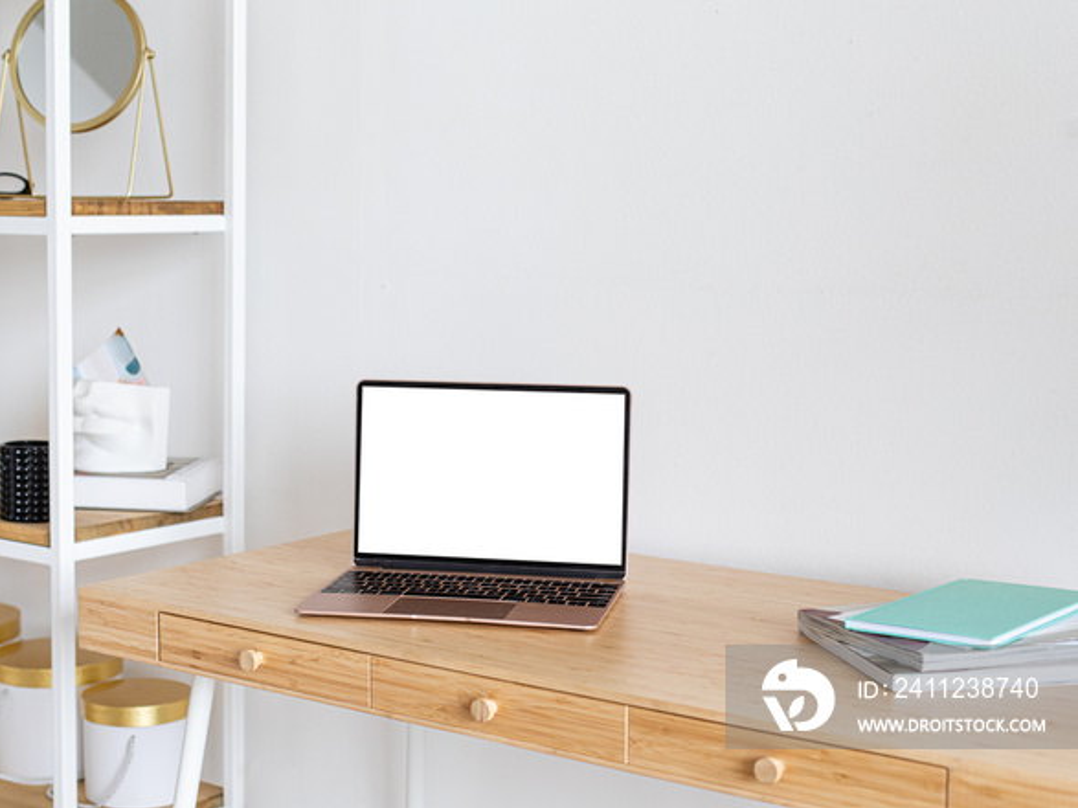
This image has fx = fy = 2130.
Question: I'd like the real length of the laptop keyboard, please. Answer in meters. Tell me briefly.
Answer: 0.26 m, roughly.

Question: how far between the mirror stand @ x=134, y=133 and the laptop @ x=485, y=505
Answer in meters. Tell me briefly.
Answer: Around 0.67 m, point to point.

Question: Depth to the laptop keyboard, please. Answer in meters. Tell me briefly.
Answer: Estimated at 1.97 m.

